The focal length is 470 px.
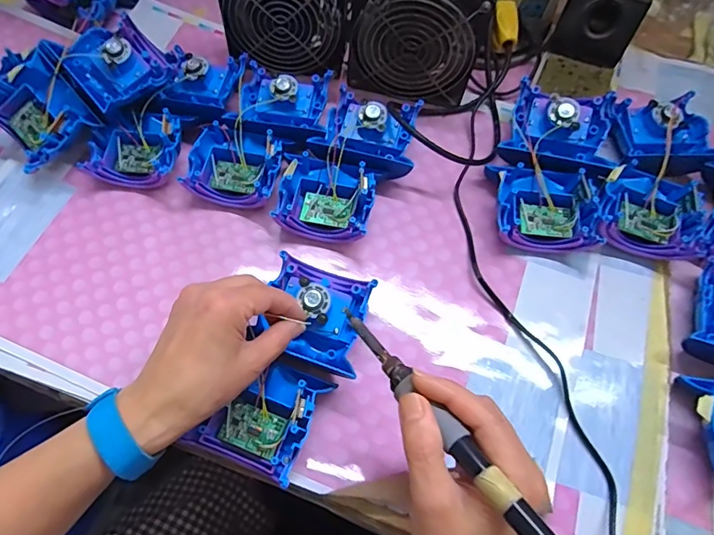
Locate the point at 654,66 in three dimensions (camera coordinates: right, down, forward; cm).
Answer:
(31.9, -21.8, 55.4)

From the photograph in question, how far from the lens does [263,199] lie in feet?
1.36

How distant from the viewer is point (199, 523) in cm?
50.0

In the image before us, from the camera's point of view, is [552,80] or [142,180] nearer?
[142,180]

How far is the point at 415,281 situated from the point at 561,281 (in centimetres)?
12.4

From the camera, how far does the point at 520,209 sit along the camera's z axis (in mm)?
430

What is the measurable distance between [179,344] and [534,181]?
33.1 centimetres

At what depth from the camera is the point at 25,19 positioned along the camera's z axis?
0.50 metres

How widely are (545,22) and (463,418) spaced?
0.48 m

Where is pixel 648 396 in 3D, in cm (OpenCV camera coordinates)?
(22.1, 10.0, 38.5)

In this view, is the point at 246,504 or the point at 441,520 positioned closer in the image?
the point at 441,520

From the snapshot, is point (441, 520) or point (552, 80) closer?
point (441, 520)

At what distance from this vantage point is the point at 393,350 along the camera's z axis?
388 millimetres

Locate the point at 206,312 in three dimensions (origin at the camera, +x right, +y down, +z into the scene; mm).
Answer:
(-91, 27, 276)

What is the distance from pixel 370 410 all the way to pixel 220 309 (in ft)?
0.49

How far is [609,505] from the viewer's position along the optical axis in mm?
346

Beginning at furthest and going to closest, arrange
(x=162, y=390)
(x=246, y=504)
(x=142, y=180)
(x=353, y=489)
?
1. (x=246, y=504)
2. (x=142, y=180)
3. (x=353, y=489)
4. (x=162, y=390)

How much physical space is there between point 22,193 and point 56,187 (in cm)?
3.0

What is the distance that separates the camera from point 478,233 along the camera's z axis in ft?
1.44

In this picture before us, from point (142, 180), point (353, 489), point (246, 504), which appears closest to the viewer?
point (353, 489)

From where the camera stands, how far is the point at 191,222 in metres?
0.42

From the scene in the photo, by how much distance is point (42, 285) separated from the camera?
0.38 meters

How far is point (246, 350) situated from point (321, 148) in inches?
8.57
